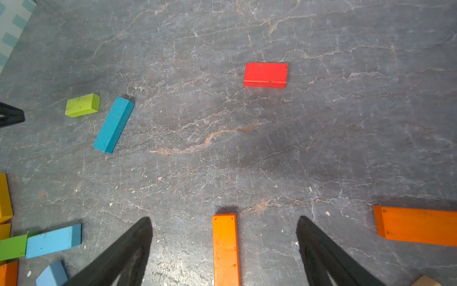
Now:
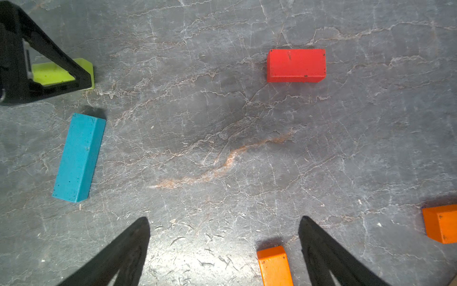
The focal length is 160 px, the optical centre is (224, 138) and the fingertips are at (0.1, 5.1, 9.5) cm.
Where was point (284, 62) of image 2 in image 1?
[255, 71]
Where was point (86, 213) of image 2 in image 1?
[108, 163]
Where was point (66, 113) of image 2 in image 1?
[113, 98]
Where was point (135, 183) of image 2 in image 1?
[141, 147]
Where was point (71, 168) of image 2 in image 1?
[107, 129]
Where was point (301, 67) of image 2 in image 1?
[267, 75]
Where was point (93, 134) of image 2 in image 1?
[124, 110]
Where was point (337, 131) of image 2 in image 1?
[296, 127]
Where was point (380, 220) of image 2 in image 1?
[329, 210]
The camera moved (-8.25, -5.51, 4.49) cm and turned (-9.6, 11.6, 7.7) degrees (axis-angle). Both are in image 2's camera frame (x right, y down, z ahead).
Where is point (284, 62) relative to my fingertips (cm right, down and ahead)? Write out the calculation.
Same point in image 1: (255, 71)
Lens distortion: small
Corrected for the turn = (255, 71) rotated by (9.6, -11.6, -7.7) degrees = (212, 36)
Shift in x = 212 - 284 = -72 px
Pixels from centre = 212 - 224 = -12 px
Depth = (focal length * move right - pixels from centre * move ahead) / shift = (160 * (-8.25) - (-12) * 4.49) / (-72) = (-1320 - (-53.88)) / (-72) = -1266.12 / (-72) = 17.6 cm
Right of the camera ~ 6.5 cm
Down from the camera ~ -7.8 cm
Offset = (right, down, depth) - fingertips = (6.5, -7.8, 17.6) - (0.1, 5.1, 9.5) = (6.4, -12.9, 8.1) cm
Is that point where the fingertips would close? no
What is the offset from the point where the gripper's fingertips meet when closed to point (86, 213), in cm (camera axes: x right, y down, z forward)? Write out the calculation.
Same point in image 1: (108, 163)
Lens distortion: small
Corrected for the turn = (108, 163) rotated by (9.6, -11.6, -7.7) degrees = (57, 158)
Shift in y = 158 - 213 = -55 px
Pixels from centre = 158 - 138 = 20 px
Depth = (focal length * move down - pixels from centre * move ahead) / shift = (160 * (-5.51) - 20 * 4.49) / (-55) = (-881.6 - 89.8) / (-55) = -971.4 / (-55) = 17.7 cm
Right of the camera ~ -15.3 cm
Down from the camera ~ 7.7 cm
Offset = (right, down, depth) - fingertips = (-15.3, 7.7, 17.7) - (0.1, 5.1, 9.5) = (-15.4, 2.6, 8.2) cm
Is that point where the fingertips would close? no
